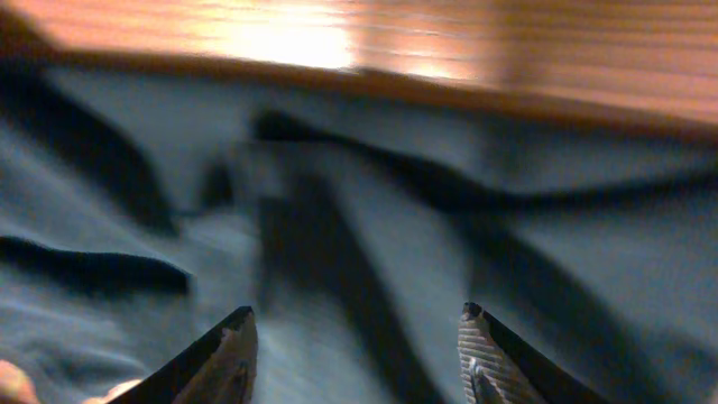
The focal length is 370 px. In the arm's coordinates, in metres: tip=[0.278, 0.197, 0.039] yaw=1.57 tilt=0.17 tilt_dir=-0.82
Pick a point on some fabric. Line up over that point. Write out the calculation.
Fabric: pixel (348, 213)
Spot straight below the gripper: (370, 241)
Gap right in the picture ≈ -0.008 m
Gap up in the picture ≈ 0.010 m
Picture right, in the arm's axes = (cos(yaw), sin(yaw)) = (cos(1.57), sin(1.57)) = (0.001, 1.000)
Picture up, in the arm's axes = (-sin(yaw), cos(yaw)) = (-1.000, 0.001)
Move = gap right · picture right + gap up · picture up = -0.008 · (0.001, 1.000) + 0.010 · (-1.000, 0.001) = (-0.010, -0.008) m
Target = tip + move = (0.278, 0.197) + (-0.010, -0.008) = (0.268, 0.189) m
Distance to move = √((-0.010)² + (-0.008)²) = 0.013 m
Lined up to begin with (within 0.02 m)? 0.013 < 0.02, so yes
